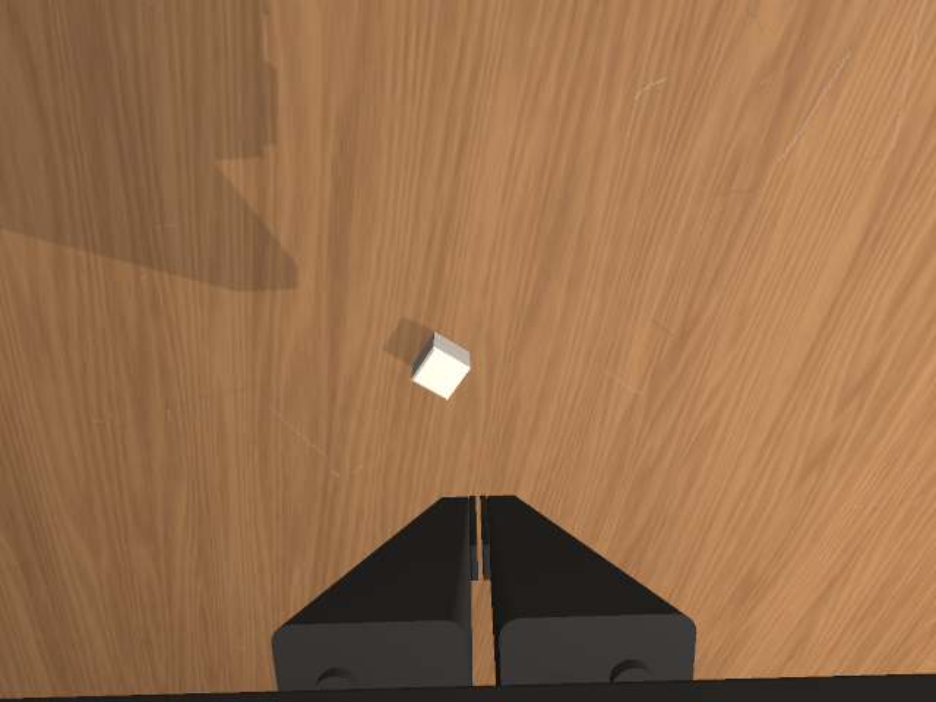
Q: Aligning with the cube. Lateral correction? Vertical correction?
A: Left by 13 millimeters, up by 22 millimeters.
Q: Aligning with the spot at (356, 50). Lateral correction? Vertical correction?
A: Left by 38 millimeters, up by 127 millimeters.
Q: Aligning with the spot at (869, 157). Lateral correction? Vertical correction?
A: Right by 141 millimeters, up by 97 millimeters.
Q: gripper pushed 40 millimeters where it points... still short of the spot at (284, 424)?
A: Yes.
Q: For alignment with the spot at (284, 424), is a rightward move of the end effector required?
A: No.
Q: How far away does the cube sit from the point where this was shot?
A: 180 millimeters.
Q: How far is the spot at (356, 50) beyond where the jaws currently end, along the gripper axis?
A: 58 millimeters.
